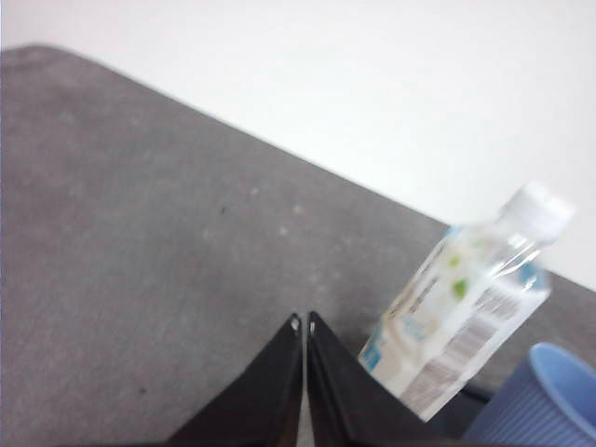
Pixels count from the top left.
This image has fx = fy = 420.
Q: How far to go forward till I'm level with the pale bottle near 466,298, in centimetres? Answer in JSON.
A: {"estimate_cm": 9.7}
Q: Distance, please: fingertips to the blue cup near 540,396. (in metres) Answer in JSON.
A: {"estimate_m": 0.232}
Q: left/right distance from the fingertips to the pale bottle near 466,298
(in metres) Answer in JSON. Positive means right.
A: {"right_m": 0.086}
